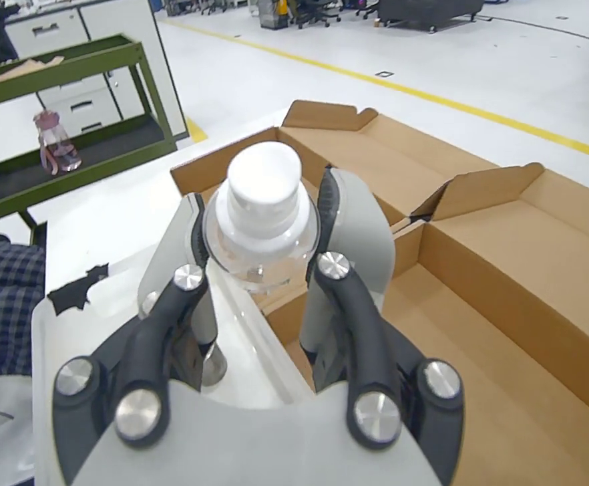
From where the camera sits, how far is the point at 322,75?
8.184 ft

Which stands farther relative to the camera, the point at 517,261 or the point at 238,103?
the point at 238,103

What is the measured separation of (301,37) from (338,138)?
3.58 metres

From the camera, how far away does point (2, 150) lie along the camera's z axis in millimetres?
2065

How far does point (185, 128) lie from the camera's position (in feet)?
6.46

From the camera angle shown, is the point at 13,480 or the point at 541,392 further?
the point at 13,480

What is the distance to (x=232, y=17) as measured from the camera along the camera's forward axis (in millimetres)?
4758

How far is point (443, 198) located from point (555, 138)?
5.711ft

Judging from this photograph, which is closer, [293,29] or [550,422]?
[550,422]

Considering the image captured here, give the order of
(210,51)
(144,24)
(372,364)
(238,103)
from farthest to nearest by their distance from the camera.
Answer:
(210,51) → (238,103) → (144,24) → (372,364)

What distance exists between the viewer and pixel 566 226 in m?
0.42

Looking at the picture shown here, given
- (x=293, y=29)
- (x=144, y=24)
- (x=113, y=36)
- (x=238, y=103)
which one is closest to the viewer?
(x=113, y=36)

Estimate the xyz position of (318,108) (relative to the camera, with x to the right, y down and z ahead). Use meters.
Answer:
(0.039, -0.250, 0.576)

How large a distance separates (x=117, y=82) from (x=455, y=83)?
7.289 ft

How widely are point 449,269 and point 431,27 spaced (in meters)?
3.83

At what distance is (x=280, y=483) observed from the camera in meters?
0.06

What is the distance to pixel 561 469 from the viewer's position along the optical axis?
26.7 cm

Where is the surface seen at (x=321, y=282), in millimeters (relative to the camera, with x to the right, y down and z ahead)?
(6, 11, 90)

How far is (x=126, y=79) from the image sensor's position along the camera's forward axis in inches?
65.73

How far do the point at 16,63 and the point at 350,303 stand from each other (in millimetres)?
1375

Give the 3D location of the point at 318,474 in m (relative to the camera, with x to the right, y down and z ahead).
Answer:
(0.004, 0.038, 0.057)

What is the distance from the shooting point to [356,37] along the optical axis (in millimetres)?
3189

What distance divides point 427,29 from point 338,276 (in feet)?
13.44
